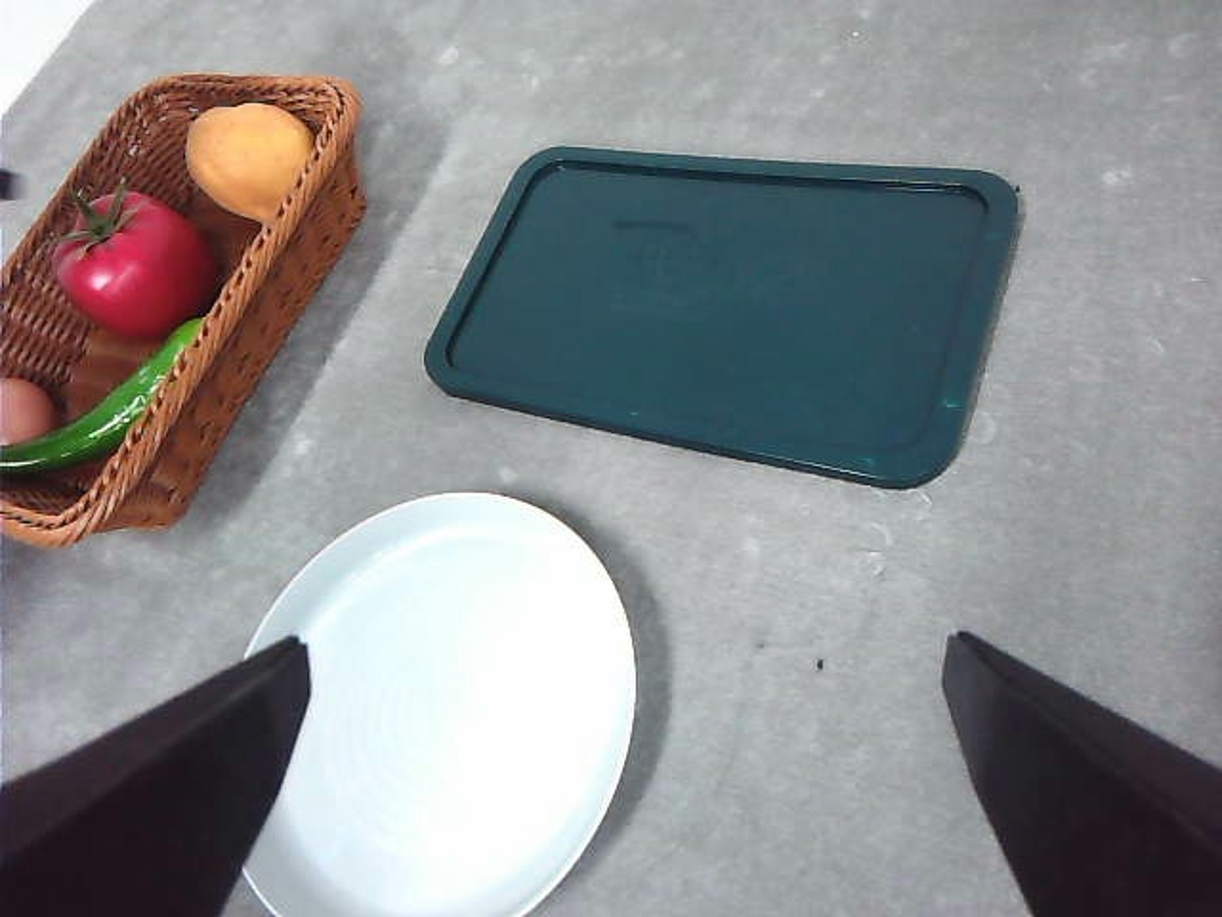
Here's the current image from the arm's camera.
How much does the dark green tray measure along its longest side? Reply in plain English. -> Taking its longest dimension, the dark green tray measures about 26 cm.
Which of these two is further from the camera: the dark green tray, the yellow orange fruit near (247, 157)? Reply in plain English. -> Of the dark green tray and the yellow orange fruit near (247, 157), the more distant from the viewpoint is the yellow orange fruit.
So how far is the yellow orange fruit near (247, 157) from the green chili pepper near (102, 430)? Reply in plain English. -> As the crow flies, the yellow orange fruit near (247, 157) to the green chili pepper near (102, 430) is 17 cm.
